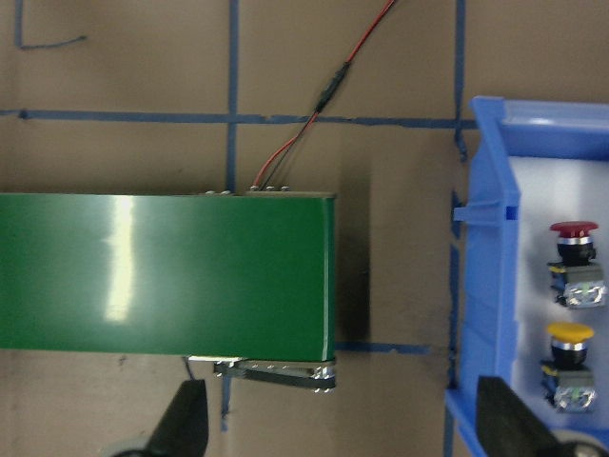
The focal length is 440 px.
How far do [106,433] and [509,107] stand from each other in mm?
509

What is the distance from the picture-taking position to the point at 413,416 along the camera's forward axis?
1.505 ft

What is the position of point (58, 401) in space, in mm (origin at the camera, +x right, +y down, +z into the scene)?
(-268, 187, 476)

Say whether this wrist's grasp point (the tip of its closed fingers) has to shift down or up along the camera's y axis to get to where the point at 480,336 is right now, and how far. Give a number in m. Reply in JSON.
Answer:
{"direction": "down", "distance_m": 0.037}

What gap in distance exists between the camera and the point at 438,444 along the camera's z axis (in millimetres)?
458

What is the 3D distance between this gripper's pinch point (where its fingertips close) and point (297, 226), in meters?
0.219

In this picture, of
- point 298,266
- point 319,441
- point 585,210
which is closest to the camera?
point 298,266

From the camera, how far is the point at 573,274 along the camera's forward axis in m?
0.395

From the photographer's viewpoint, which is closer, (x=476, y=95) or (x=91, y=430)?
(x=476, y=95)

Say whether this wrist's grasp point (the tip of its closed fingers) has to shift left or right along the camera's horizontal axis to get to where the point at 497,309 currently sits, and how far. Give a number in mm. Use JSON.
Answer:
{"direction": "right", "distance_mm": 133}

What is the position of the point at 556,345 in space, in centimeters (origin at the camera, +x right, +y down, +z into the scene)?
(23.4, 10.9, 41.3)

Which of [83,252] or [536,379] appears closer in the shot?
[83,252]

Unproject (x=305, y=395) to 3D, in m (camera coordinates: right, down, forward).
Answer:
(-0.001, 0.175, 0.463)

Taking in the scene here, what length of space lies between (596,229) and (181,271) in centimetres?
39.7

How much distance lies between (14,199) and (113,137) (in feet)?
0.382

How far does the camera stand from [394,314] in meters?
0.456

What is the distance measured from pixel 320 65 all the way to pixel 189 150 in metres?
0.159

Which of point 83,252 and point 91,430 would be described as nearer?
point 83,252

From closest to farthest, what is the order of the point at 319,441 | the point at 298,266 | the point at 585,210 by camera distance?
the point at 298,266, the point at 585,210, the point at 319,441

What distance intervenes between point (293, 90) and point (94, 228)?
0.230 m

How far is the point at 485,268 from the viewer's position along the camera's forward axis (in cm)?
37.2

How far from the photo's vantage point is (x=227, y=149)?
45.6cm

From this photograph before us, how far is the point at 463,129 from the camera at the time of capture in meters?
0.445

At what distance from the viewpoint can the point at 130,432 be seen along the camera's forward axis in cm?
47.1

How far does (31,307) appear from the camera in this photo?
0.390 meters

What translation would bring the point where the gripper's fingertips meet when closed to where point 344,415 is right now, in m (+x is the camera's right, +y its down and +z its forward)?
(0.028, 0.138, 0.303)

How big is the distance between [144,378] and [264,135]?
0.932 ft
